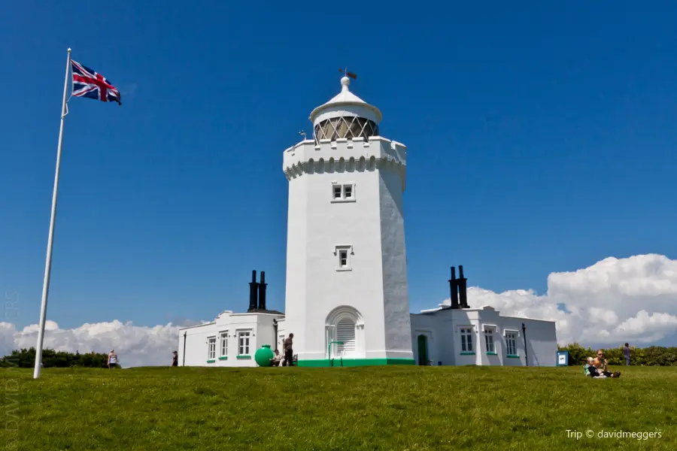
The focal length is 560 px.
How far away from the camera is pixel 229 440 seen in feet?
44.0

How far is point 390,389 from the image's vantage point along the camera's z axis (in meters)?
18.5

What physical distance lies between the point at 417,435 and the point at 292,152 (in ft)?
75.1

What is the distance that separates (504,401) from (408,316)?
14.6 meters

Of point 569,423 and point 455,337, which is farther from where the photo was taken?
point 455,337

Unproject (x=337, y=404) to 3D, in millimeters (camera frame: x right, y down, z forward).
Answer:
(-33, 5235, 16406)

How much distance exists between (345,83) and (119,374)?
74.5ft

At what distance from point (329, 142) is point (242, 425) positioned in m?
21.1

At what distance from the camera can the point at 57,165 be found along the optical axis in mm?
20016

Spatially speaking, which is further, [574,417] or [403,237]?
[403,237]

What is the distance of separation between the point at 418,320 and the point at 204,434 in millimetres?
24357

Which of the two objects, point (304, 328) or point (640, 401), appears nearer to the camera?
point (640, 401)

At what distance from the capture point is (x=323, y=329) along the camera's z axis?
101 ft

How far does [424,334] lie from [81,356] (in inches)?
994

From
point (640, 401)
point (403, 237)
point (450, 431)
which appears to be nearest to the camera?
point (450, 431)

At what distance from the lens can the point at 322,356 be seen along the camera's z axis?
100 ft

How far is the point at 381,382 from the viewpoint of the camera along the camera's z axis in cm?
1964

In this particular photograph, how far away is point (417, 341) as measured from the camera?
118ft

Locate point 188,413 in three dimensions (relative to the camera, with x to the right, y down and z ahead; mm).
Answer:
(-4095, 5121, 15344)

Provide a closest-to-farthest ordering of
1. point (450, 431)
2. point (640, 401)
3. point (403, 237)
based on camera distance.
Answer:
point (450, 431) < point (640, 401) < point (403, 237)

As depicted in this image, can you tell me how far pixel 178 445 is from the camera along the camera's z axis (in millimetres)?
13031

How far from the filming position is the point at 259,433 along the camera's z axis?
13.9 m

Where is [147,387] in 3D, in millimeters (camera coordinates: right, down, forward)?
(-6107, 5171, 17938)
